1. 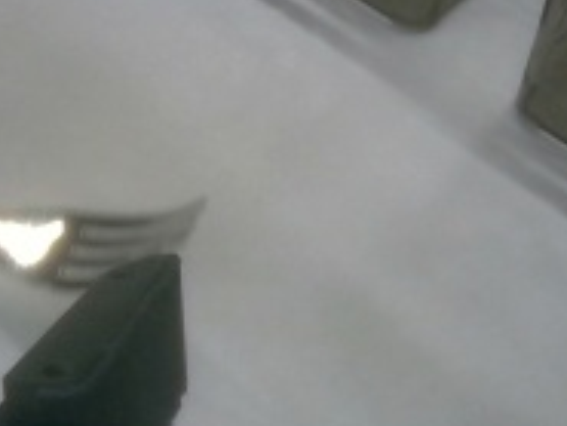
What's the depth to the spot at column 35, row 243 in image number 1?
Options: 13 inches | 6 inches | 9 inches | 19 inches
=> 9 inches
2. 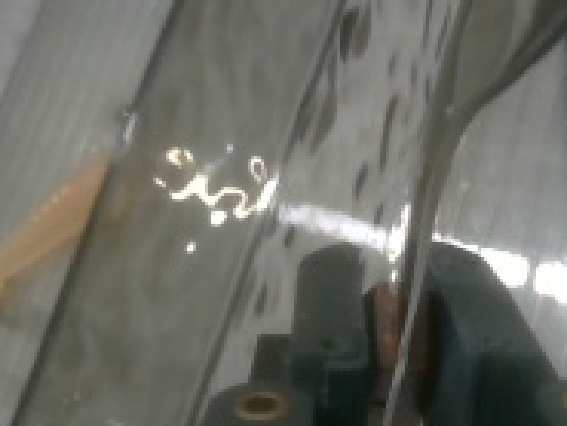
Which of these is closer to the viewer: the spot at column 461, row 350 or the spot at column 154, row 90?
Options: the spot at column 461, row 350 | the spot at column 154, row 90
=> the spot at column 461, row 350
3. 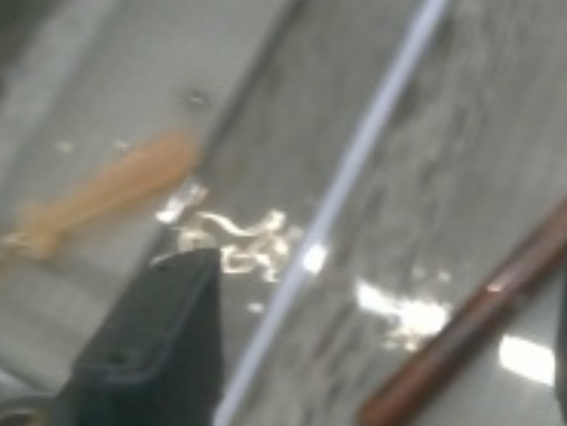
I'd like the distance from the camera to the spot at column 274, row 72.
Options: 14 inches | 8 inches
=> 8 inches
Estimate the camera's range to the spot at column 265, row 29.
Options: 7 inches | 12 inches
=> 12 inches
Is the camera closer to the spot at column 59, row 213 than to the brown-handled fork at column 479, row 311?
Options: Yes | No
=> No
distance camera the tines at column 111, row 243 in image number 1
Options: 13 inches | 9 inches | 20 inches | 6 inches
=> 9 inches
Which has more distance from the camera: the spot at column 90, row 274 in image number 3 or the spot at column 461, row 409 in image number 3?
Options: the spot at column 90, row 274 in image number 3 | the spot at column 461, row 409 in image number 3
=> the spot at column 90, row 274 in image number 3
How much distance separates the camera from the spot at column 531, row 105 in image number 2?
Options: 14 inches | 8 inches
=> 8 inches
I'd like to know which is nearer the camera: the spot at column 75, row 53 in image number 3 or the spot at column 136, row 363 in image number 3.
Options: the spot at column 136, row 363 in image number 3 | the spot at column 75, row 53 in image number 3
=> the spot at column 136, row 363 in image number 3
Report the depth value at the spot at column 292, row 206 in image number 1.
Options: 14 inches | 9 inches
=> 9 inches
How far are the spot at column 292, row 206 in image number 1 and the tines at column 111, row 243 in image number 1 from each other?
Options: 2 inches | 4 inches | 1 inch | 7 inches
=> 2 inches
